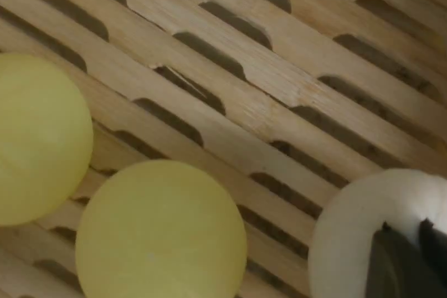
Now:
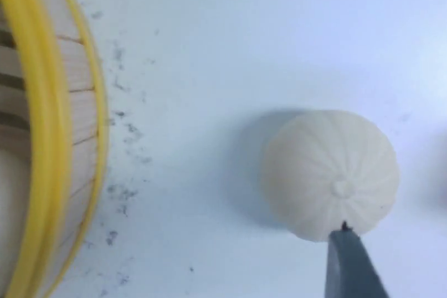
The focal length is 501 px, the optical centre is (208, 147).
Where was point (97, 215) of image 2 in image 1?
hidden
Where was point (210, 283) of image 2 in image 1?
out of view
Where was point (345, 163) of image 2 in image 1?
out of view
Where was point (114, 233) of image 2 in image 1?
out of view
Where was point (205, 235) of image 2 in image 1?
out of view
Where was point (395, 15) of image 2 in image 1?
out of view
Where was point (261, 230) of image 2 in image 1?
out of view
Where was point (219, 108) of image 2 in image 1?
out of view
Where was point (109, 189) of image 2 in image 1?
hidden
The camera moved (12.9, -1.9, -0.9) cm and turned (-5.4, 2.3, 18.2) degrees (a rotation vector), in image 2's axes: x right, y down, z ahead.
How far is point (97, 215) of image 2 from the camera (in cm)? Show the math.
Match in image 1: hidden, so can't triangulate
Estimated depth ≈ 21.3 cm
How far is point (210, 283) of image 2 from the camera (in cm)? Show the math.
Match in image 1: out of view, so can't triangulate
Estimated depth ≈ 21.5 cm
